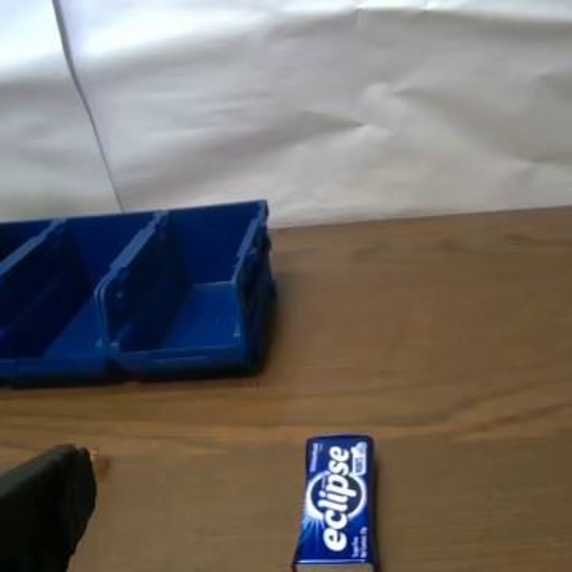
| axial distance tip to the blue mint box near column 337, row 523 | 0.096 metres |
